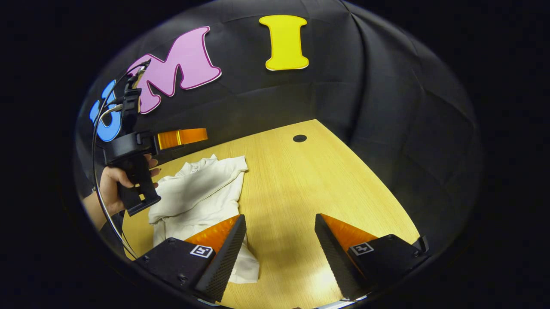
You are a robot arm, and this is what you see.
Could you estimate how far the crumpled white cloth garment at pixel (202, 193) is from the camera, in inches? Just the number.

14.2

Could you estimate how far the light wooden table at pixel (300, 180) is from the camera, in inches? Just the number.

14.4

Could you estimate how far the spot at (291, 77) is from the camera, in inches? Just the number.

17.6

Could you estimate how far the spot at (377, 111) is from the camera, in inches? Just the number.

17.9

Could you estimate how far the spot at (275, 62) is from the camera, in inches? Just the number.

14.9

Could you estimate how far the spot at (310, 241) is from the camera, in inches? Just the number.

8.9

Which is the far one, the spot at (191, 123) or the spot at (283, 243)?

spot at (191, 123)

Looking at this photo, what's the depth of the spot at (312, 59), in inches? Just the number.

15.3

